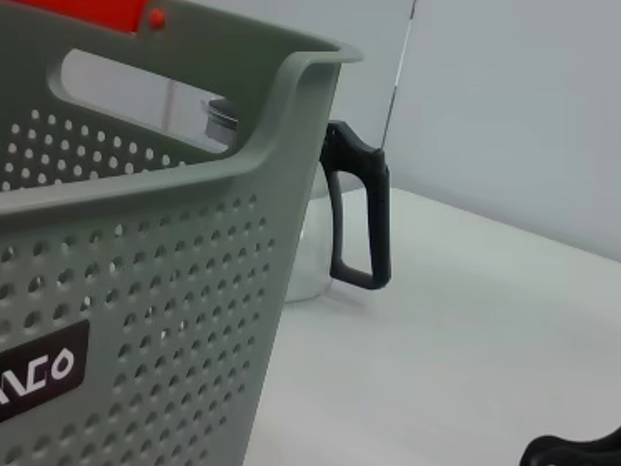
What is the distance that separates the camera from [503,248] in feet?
2.965

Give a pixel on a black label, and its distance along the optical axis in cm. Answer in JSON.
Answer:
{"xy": [4, 395], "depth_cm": 27.9}

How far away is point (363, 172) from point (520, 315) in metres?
0.185

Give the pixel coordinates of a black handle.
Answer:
[358,203]

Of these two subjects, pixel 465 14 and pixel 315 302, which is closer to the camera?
pixel 315 302

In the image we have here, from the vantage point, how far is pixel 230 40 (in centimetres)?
44.5

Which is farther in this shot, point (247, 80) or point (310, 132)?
point (247, 80)

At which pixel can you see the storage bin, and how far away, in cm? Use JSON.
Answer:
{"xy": [70, 325], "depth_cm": 29.2}

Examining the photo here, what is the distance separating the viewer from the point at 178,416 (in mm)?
362

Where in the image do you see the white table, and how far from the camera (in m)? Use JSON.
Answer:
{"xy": [486, 356], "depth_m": 0.648}

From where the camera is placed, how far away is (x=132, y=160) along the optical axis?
0.486m

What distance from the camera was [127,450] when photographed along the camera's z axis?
341mm

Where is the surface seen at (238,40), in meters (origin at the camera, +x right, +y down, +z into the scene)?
(-0.031, -0.085, 0.442)

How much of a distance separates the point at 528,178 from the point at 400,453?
528mm

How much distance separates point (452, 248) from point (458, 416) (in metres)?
0.327

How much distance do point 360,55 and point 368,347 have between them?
275 mm

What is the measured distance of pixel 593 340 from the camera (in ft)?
2.360

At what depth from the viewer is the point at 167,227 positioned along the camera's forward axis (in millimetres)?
316

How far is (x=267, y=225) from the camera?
376 millimetres

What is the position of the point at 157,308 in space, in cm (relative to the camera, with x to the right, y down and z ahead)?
(-4.9, 2.4, 32.7)

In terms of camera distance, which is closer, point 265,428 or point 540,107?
point 265,428
